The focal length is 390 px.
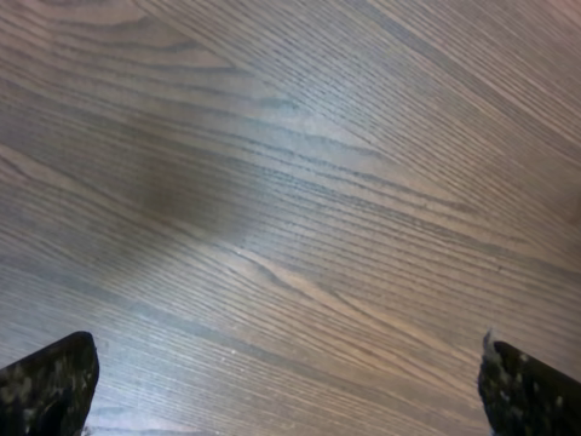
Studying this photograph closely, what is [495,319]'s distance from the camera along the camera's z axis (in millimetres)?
381

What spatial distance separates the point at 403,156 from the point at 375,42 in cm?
9.1

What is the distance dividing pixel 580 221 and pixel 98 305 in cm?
44.0

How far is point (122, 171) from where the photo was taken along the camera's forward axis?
28.3cm

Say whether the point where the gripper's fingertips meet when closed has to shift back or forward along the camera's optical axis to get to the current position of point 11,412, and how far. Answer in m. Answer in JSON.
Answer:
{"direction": "back", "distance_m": 0.027}

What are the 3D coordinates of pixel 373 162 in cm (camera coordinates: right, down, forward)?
(6.8, -4.5, 32.0)

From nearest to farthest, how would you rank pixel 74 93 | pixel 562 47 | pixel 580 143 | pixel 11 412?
pixel 11 412
pixel 74 93
pixel 562 47
pixel 580 143

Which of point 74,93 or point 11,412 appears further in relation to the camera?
point 74,93

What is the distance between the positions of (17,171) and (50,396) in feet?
0.807

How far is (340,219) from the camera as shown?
325 mm

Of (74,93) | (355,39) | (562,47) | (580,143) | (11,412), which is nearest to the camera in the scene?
(11,412)

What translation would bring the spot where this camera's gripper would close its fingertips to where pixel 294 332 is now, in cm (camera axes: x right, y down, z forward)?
(0.4, 6.5, 24.4)

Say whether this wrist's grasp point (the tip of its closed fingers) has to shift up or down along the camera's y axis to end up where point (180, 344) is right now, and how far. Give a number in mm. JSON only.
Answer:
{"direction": "down", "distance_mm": 69}

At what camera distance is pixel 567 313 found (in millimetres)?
399

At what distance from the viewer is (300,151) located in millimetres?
306

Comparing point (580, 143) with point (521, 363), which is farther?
point (580, 143)

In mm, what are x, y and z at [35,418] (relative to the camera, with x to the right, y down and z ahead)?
(-50, 39, 77)

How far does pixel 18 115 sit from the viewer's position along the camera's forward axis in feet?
0.861

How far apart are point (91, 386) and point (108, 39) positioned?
0.805ft

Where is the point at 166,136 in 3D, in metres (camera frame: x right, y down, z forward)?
(-0.089, -0.059, 0.284)

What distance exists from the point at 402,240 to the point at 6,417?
1.020 feet

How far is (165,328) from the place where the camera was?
0.315 m

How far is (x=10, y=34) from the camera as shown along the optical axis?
0.252m

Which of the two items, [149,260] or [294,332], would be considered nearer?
[149,260]

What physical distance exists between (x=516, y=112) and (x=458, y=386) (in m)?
0.268

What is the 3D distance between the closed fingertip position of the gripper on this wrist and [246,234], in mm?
221

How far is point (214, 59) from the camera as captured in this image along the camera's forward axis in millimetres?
279
